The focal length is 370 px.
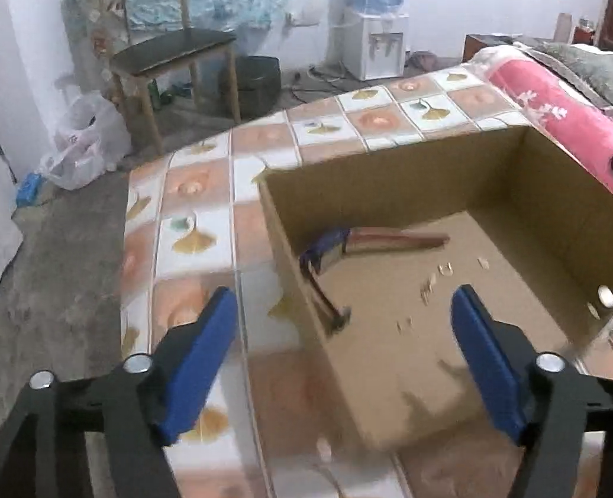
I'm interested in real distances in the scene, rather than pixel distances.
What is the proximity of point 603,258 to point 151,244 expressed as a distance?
1.624 ft

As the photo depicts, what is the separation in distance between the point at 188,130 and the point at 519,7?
215.5 cm

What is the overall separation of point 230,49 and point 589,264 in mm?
1232

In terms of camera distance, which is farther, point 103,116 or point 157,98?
point 157,98

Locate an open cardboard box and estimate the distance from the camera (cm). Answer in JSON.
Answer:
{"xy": [603, 203], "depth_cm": 26.0}

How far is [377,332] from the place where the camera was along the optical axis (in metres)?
0.313

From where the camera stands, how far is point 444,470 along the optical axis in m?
0.228

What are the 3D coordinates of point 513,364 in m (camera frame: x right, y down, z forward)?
(0.048, 0.029, 0.073)

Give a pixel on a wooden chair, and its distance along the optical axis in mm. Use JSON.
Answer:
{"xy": [165, 49], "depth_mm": 1050}

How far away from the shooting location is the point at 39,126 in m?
1.116

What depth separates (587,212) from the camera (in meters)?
0.283

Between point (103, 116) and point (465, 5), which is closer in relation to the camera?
point (103, 116)

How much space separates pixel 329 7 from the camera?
61.94 inches

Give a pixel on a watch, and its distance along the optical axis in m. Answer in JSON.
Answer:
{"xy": [328, 247], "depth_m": 0.333}

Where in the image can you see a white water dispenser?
(378, 25)

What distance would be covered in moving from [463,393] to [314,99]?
5.063 feet

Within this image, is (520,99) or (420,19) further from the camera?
(420,19)

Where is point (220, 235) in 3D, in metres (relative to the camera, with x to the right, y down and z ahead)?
(-0.097, -0.014, 0.402)

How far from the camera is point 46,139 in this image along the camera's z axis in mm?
1164

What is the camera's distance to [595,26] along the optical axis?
1796mm

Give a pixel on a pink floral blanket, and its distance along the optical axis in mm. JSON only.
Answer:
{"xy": [587, 131], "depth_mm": 463}

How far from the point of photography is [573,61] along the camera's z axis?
55.6cm
